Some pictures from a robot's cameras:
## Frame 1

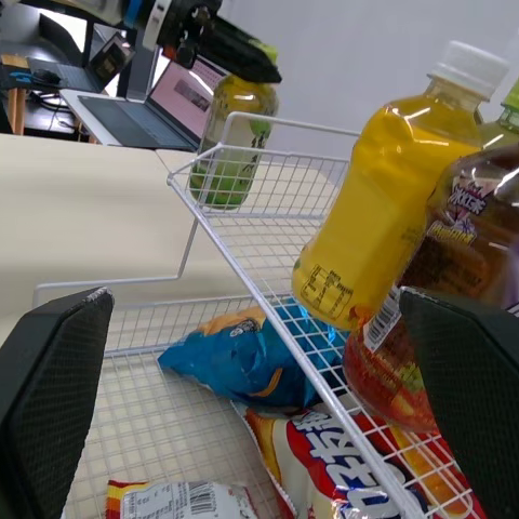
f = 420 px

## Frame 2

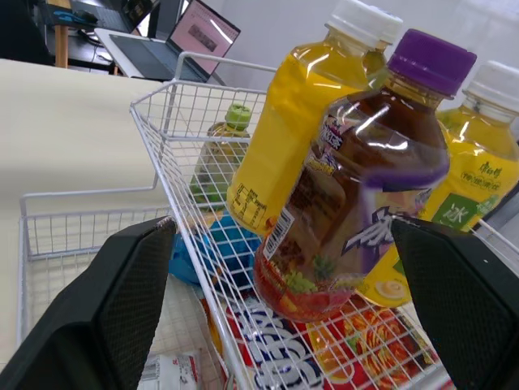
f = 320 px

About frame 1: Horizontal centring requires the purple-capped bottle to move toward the left.
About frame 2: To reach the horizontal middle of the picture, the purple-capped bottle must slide left.
